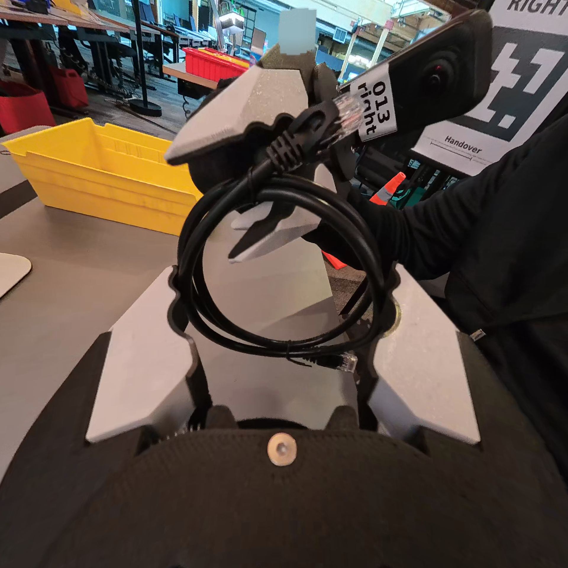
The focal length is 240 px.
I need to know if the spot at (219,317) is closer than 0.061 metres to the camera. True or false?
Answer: False
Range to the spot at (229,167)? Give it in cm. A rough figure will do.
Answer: 13 centimetres
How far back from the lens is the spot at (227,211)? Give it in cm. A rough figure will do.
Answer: 10 centimetres
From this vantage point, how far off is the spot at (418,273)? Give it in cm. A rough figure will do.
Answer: 41 centimetres
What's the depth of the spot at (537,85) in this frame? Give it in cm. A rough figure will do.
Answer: 44 centimetres
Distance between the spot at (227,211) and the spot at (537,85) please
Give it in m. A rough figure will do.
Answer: 0.68 metres
